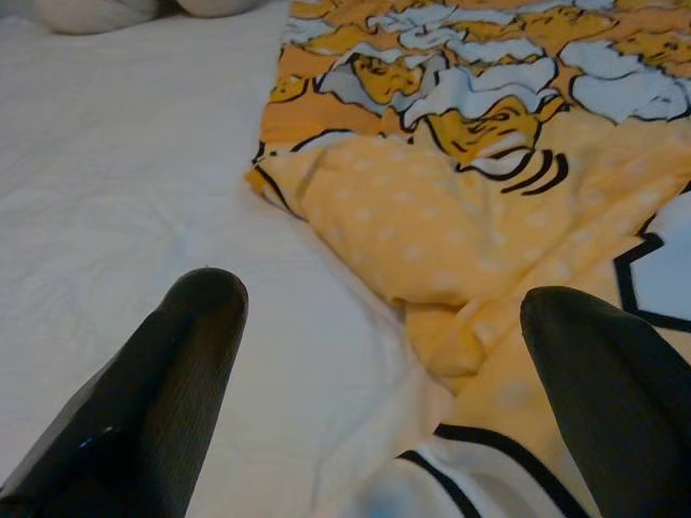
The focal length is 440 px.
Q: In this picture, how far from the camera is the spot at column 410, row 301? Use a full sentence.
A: Seen from the camera, the spot at column 410, row 301 lies at a depth of 25.5 cm.
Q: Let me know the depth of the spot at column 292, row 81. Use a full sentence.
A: In camera coordinates, the spot at column 292, row 81 has a depth of 53.6 cm.
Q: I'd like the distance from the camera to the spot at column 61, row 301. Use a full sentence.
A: From the viewpoint of this photo, the spot at column 61, row 301 is 31.3 cm away.
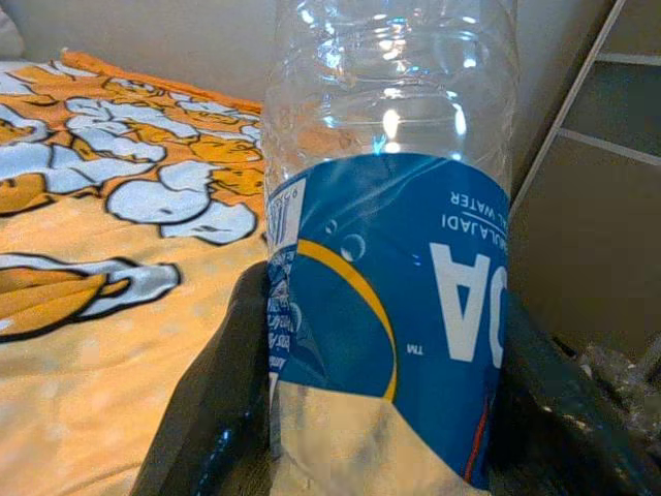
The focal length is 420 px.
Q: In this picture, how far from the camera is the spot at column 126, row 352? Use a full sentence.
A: Seen from the camera, the spot at column 126, row 352 lies at a depth of 29.0 cm.
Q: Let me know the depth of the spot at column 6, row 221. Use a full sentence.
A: In camera coordinates, the spot at column 6, row 221 has a depth of 39.2 cm.
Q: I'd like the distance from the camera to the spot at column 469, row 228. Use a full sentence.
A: From the viewpoint of this photo, the spot at column 469, row 228 is 6.2 cm away.
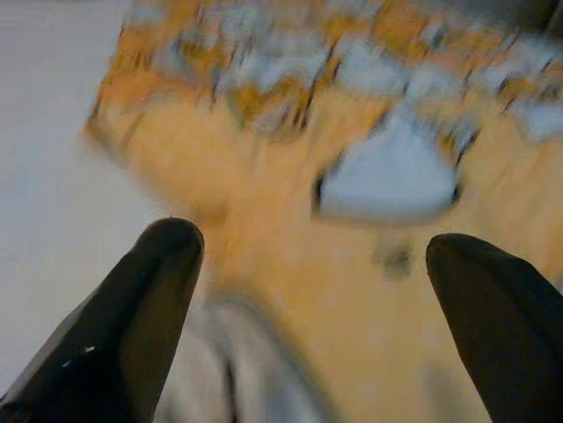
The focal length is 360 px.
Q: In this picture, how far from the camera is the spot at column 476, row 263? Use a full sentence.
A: Seen from the camera, the spot at column 476, row 263 lies at a depth of 8.1 cm.
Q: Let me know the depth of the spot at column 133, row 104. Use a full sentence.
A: In camera coordinates, the spot at column 133, row 104 has a depth of 38.5 cm.
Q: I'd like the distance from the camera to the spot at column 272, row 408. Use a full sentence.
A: From the viewpoint of this photo, the spot at column 272, row 408 is 18.1 cm away.
